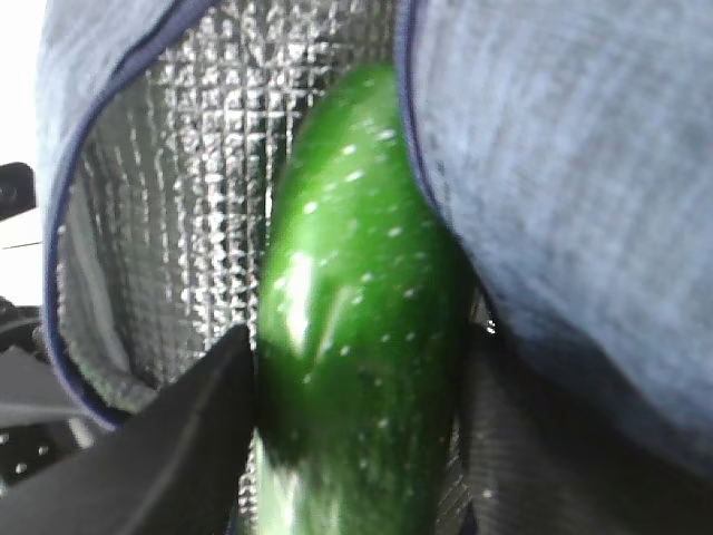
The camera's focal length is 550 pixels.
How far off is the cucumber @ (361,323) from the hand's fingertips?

approx. 0.030 m

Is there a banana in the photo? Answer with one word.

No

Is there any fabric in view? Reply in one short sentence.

Yes, there is blue-grey fabric in view.

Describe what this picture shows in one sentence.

A shiny green cucumber-like object lies between dark gripper fingers, inside an open blue-grey fabric bag or pouch with a silvery quilted lining.

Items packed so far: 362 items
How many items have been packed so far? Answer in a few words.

362 items

